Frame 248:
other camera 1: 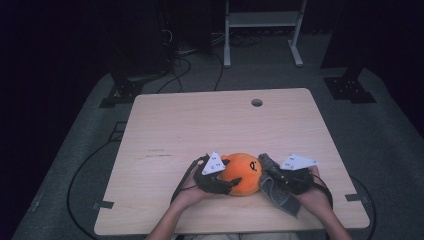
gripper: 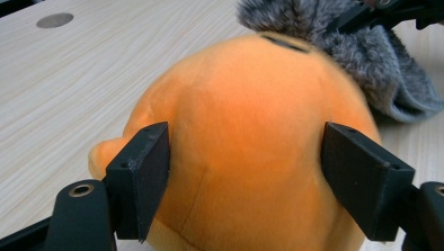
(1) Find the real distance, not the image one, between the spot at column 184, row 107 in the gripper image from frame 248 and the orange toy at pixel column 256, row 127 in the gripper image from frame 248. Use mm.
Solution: About 29 mm, straight-line.
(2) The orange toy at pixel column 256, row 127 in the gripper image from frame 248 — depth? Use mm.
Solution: I'd estimate 87 mm.
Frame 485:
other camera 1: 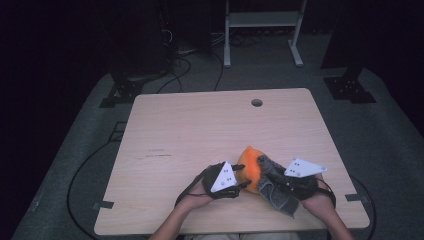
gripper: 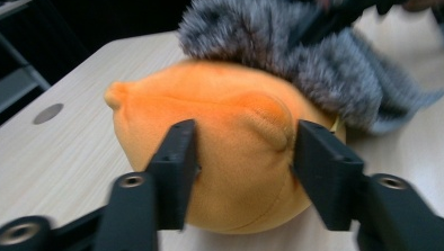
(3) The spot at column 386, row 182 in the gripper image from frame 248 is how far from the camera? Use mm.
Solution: Maybe 68 mm.
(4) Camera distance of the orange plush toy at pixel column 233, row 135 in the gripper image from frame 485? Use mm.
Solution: Somewhere near 91 mm.
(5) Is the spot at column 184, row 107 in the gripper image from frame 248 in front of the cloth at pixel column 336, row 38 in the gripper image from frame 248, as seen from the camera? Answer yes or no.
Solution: yes
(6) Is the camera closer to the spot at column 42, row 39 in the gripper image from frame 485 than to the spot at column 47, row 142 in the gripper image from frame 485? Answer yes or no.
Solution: no
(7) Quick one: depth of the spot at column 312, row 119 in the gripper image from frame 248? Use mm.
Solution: Roughly 93 mm.
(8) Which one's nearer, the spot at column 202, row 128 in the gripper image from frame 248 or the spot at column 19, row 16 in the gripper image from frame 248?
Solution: The spot at column 202, row 128 in the gripper image from frame 248.
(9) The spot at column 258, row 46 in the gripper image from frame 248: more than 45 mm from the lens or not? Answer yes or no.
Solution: yes
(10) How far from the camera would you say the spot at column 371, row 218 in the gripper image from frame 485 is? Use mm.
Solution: About 61 mm.
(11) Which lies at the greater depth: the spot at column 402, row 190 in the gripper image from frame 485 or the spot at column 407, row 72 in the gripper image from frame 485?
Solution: The farther one is the spot at column 407, row 72 in the gripper image from frame 485.
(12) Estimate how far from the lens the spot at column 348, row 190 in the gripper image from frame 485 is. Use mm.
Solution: That's 68 mm.
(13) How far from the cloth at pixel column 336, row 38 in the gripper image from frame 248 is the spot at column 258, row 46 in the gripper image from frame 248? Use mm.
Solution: The distance is about 65 mm.
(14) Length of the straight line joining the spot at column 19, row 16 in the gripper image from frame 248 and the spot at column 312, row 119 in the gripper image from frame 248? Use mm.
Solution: My estimate is 471 mm.
